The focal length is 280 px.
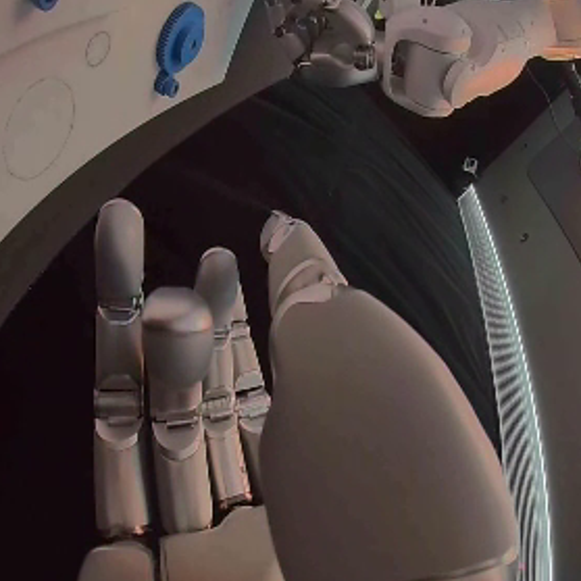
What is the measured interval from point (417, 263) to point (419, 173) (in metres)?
1.11

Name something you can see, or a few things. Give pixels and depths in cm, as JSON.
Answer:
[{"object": "gear", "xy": [182, 36], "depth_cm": 22.2}]

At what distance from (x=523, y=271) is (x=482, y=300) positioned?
366 millimetres

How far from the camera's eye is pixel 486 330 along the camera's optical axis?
1676 mm

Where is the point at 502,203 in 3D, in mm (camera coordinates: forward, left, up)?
(2082, -1893, 693)

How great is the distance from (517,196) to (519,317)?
1028 millimetres

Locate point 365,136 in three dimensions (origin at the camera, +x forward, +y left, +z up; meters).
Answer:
(1.875, -0.520, 0.889)

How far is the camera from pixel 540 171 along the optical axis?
175.5cm

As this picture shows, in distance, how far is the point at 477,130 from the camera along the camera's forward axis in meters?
2.31

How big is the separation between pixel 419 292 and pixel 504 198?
1611 mm

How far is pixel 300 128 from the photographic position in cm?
137.9

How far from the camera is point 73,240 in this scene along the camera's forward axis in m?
0.28

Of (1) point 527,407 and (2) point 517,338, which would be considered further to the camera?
(2) point 517,338

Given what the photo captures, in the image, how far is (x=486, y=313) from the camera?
173.5 centimetres

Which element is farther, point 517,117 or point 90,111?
point 517,117

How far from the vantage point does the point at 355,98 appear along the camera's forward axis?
84.92 inches

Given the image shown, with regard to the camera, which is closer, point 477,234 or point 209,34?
point 209,34

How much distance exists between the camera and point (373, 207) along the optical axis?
1.46m
